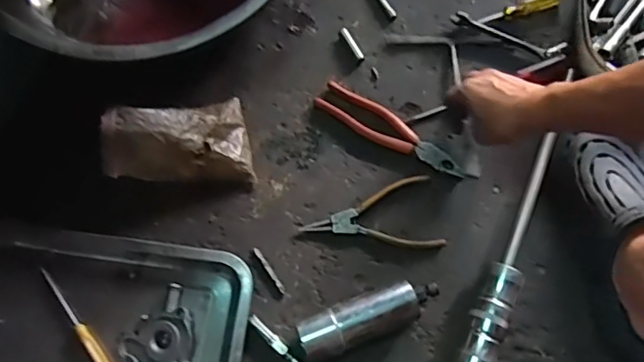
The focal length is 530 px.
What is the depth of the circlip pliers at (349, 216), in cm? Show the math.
Edge pixels: (298, 229), (446, 243)
Real size across the line of sight ≈ 17.8 cm
Apparent size = √((446 − 298)² + (243 − 229)²) = 149 px
Depth = focal length × real size ÷ apparent size = 530 × 17.8 ÷ 149 = 63.3 cm
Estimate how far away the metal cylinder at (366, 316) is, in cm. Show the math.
Edge pixels: (292, 349), (438, 287)
Real size across the line of sight ≈ 17.5 cm
Apparent size = √((438 − 292)² + (349 − 287)²) = 159 px
Depth = focal length × real size ÷ apparent size = 530 × 17.5 ÷ 159 = 58.3 cm
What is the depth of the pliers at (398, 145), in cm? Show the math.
Edge pixels: (327, 88), (478, 173)
Real size across the line of sight ≈ 21.9 cm
Apparent size = √((478 − 327)² + (173 − 88)²) = 173 px
Depth = focal length × real size ÷ apparent size = 530 × 21.9 ÷ 173 = 67.1 cm
